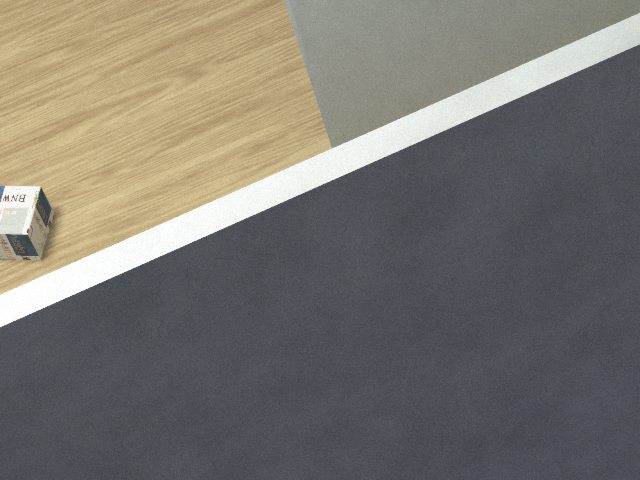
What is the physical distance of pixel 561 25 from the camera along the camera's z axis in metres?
1.74

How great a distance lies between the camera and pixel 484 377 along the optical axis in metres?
1.49

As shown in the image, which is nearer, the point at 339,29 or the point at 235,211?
the point at 235,211

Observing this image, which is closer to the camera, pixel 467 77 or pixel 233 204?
pixel 233 204

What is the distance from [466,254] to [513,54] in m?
0.40

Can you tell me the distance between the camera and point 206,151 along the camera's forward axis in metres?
1.84

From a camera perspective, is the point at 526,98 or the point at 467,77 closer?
the point at 526,98

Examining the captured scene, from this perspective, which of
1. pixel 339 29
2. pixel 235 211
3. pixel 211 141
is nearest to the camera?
pixel 235 211

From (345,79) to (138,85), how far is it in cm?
21.5

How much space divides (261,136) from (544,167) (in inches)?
20.27

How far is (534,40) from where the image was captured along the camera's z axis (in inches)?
68.75

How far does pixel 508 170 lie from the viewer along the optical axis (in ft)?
4.41

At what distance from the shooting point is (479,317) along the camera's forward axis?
1.44 metres

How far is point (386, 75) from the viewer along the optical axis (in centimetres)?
175.4

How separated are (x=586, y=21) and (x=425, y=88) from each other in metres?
0.13

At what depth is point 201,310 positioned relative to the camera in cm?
133.4

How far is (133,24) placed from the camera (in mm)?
1932

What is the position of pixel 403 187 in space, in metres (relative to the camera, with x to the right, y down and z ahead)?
(0.046, -0.029, 1.320)

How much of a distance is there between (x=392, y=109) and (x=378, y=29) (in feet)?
0.30

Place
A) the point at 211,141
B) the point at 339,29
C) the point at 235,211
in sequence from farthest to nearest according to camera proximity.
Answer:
the point at 211,141 > the point at 339,29 > the point at 235,211

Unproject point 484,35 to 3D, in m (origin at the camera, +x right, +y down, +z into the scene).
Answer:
(0.118, -0.147, 1.734)

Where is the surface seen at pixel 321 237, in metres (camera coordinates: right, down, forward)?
(0.001, -0.001, 1.326)

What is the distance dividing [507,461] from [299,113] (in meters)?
0.39
